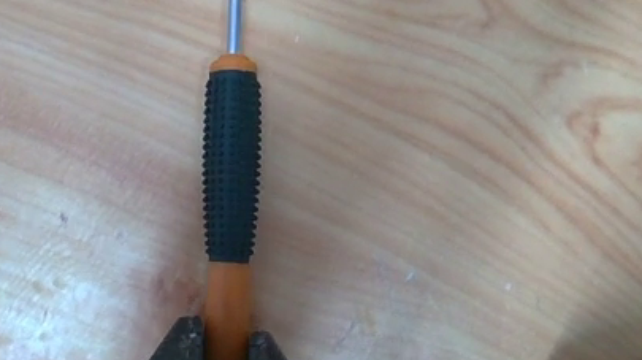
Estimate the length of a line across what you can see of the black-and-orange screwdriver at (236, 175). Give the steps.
Physical size ~ 1.3 cm
Edge pixels: (203, 175), (258, 176)
Size in the image = sqrt((258 - 203)**2 + (176 - 175)**2) = 55 px
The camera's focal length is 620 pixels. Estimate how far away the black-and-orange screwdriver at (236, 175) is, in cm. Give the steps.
Distance from the camera = focal length * physical size / size in the image = 620 * 1.3 / 55 = 14.7 cm
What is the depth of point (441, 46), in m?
0.149
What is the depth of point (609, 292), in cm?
15.6
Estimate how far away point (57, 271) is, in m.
0.149
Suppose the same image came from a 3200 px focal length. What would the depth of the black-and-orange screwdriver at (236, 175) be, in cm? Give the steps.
Distance from the camera = focal length * physical size / size in the image = 3200 * 1.3 / 55 = 75.6 cm
